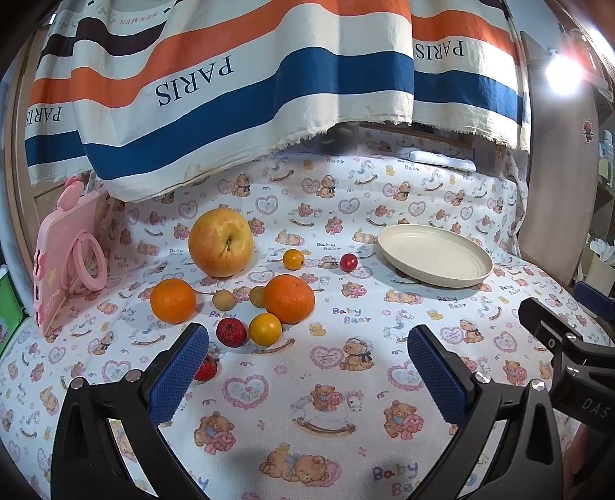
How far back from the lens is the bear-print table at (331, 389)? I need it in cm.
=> I'd estimate 16.0cm.
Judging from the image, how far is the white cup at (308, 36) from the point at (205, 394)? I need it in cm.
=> This image doesn't seem to have a white cup in it.
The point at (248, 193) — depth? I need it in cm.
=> Depth: 35.4cm.
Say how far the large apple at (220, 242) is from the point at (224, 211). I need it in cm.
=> Just about 4.3cm.
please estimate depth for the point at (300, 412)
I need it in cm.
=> Roughly 14.1cm.
